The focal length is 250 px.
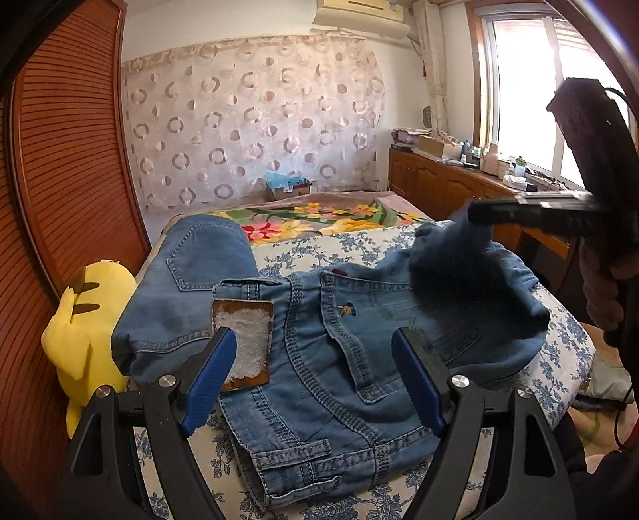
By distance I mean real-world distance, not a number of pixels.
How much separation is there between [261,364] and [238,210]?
1.338 metres

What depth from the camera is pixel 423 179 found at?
1.848 meters

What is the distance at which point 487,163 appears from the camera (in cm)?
142.1

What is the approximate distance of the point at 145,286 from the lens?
261 mm

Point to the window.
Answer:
[519,100]

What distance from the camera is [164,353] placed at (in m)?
0.196

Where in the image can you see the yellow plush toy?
[80, 327]

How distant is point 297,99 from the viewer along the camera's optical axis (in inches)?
70.29

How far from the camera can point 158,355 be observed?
19.1 centimetres

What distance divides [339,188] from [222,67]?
1.575m

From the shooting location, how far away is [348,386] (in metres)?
0.185

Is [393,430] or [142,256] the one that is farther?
[142,256]

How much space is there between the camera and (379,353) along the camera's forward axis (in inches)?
8.06

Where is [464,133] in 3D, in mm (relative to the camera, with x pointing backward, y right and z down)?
(-1654, 1336, -1179)

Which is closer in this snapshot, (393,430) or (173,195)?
(393,430)

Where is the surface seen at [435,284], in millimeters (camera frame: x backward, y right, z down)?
(-276, 150, 22)

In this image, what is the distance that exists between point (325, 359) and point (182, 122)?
2200 millimetres

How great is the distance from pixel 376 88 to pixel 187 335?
2.486 m

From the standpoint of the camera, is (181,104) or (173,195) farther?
(173,195)

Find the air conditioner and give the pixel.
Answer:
[359,15]
